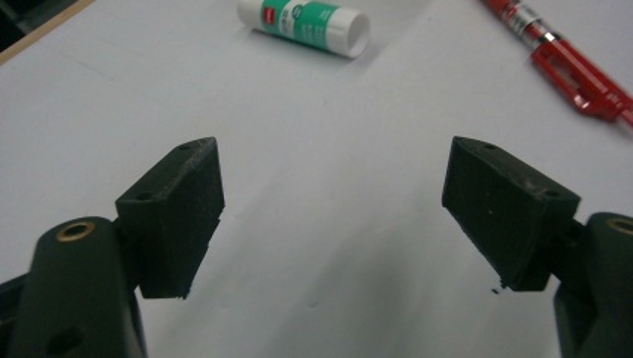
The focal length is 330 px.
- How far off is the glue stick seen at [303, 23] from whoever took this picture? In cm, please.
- 19.5 cm
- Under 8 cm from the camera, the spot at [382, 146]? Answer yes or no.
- no
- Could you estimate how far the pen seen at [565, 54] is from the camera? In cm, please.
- 14.9 cm
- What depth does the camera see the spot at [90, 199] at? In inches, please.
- 7.2 in
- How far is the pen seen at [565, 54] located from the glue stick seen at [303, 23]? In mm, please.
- 136 mm
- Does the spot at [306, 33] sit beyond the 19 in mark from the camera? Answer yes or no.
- no
